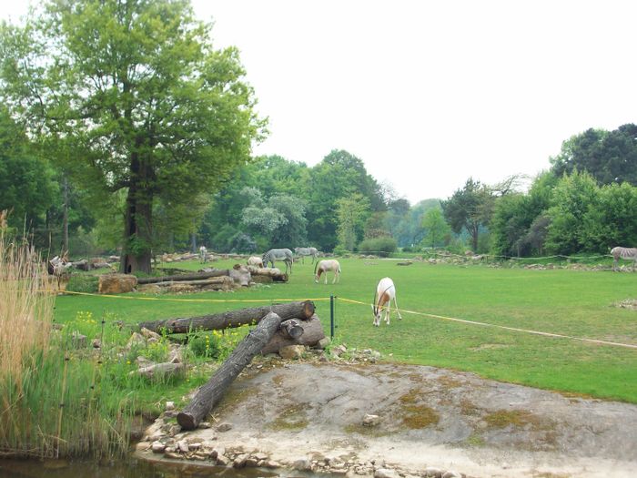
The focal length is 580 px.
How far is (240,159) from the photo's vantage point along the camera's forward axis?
80.3 ft

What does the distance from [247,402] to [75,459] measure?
6.65 ft

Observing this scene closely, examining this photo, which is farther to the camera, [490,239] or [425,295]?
[490,239]

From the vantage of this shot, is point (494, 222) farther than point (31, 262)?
Yes

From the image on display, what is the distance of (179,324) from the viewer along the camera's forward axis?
958 centimetres

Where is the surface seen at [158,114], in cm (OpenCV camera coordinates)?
(-592, -462, 2141)

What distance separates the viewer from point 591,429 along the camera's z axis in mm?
5836

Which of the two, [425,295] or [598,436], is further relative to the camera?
[425,295]

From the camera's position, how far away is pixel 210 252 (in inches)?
2525

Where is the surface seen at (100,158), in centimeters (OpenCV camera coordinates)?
(-848, -312, 2247)

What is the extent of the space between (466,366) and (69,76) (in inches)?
721

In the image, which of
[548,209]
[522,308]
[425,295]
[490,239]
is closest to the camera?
[522,308]

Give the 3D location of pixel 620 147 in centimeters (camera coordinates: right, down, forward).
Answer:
(2972, -906, 5691)

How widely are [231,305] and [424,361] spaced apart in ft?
28.6

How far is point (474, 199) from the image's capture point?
205 ft

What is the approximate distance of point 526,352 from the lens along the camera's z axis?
942 centimetres

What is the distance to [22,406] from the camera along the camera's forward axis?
598cm

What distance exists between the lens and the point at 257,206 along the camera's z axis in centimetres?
7006

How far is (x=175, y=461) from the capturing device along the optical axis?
5.89 meters

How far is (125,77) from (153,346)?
16105 millimetres

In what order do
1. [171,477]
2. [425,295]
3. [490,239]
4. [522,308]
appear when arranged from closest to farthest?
1. [171,477]
2. [522,308]
3. [425,295]
4. [490,239]

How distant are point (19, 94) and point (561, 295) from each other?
811 inches

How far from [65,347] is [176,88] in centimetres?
1604
